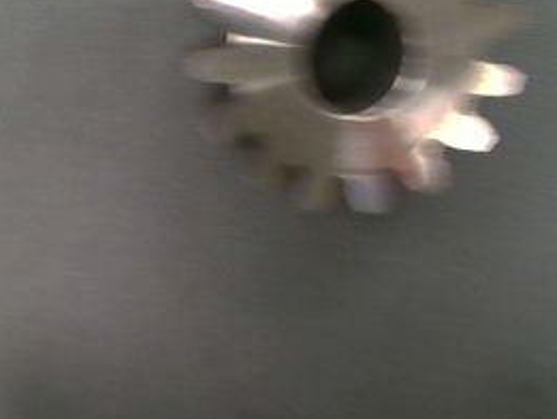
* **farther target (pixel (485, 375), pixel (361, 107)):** Pixel (485, 375)
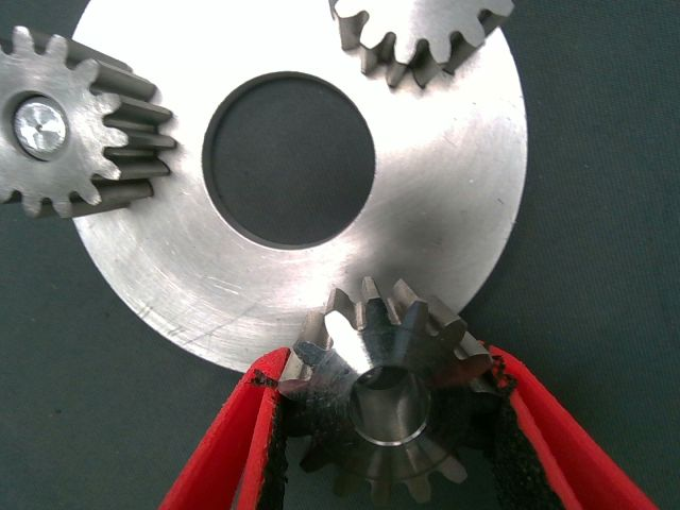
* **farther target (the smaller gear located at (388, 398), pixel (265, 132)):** Pixel (265, 132)
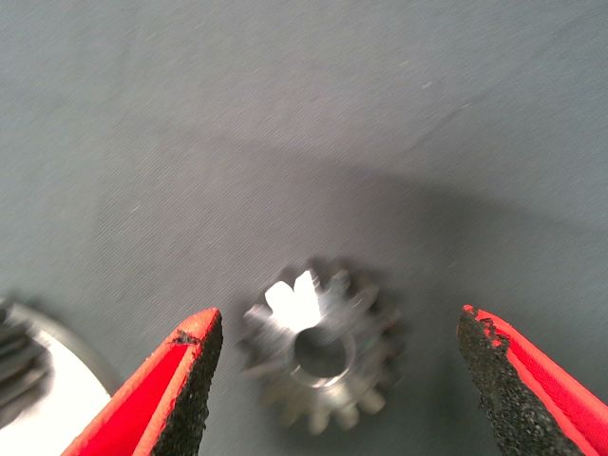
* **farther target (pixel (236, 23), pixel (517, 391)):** Pixel (236, 23)
